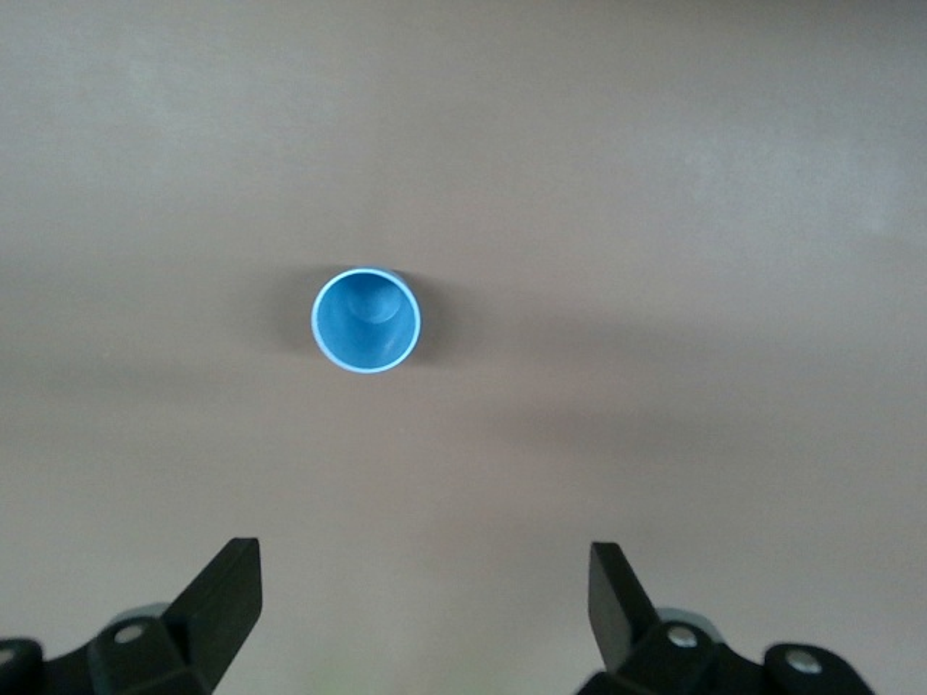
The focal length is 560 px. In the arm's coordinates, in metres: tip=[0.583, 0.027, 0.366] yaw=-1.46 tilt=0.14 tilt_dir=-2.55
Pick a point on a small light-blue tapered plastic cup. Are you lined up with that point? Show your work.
Small light-blue tapered plastic cup: pixel (365, 310)
Going straight down, the gripper lands at: (425, 320)
Error right in the picture ≈ -0.054 m
Error up in the picture ≈ 0.011 m
Picture right, in the arm's axes = (cos(yaw), sin(yaw)) = (cos(-1.46), sin(-1.46)) = (0.111, -0.994)
Picture up, in the arm's axes = (-sin(yaw), cos(yaw)) = (0.994, 0.111)
Move = error right · picture right + error up · picture up = -0.054 · (0.111, -0.994) + 0.011 · (0.994, 0.111) = (0.005, 0.055) m
Target = tip + move = (0.583, 0.027) + (0.005, 0.055) = (0.588, 0.082) m
Distance to move = √(0.005² + 0.055²) = 0.055 m
Lined up (within 0.02 m)? 0.055 ≥ 0.02, so no
